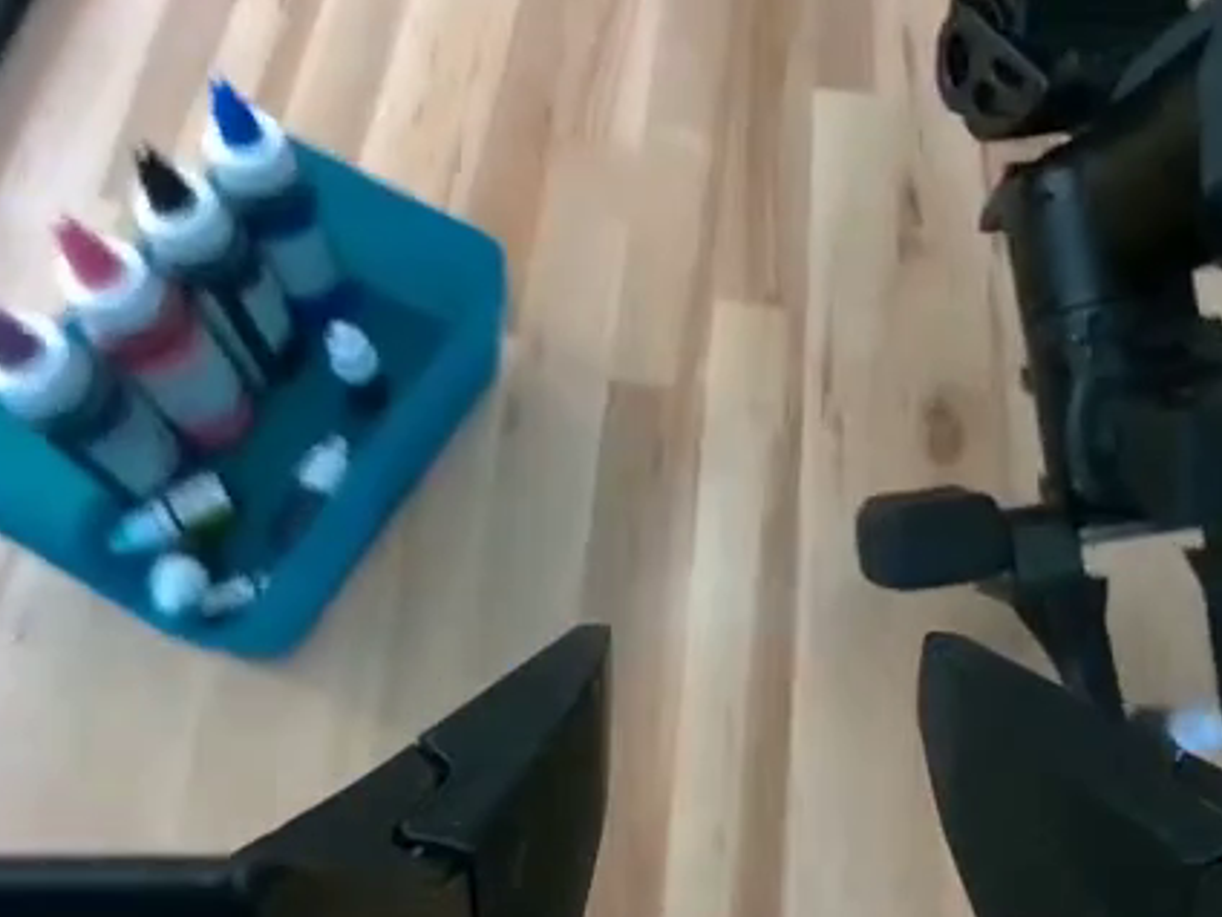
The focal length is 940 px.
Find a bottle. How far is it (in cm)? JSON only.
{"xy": [47, 379], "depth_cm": 29.7}
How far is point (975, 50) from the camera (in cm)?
32.3
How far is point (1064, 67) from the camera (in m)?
0.30
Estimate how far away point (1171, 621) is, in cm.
40.5
